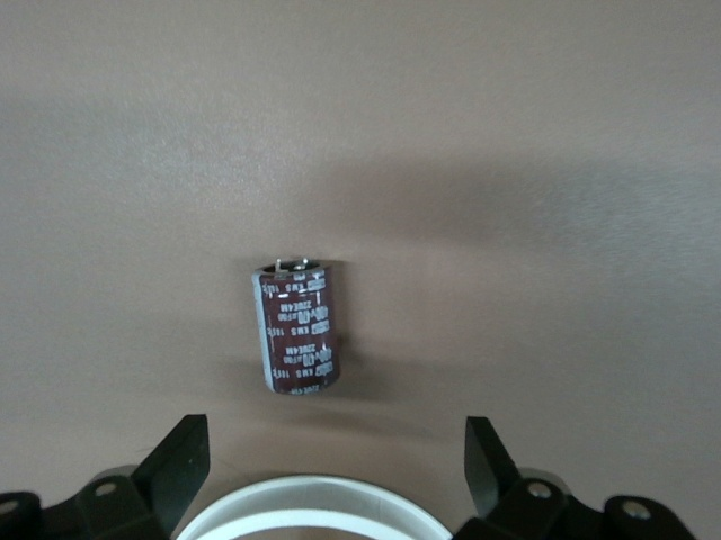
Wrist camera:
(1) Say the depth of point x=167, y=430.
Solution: 8 inches
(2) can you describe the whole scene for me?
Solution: a dark brown cylindrical capacitor with white printing and a pale stripe sits on a plain beige-grey surface, with its metal terminals showing at one end. two black gripper fingers come in from the bottom corners, with a curved white piece between them. soft shadows fall across the surface.
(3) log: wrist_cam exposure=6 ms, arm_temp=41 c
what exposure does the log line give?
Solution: 6 ms
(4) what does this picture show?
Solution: it shows a brown capacitor on a plain surface, seen from between the black fingers of a gripper.
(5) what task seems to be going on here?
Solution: it looks like the gripper is about to pick up the capacitor.
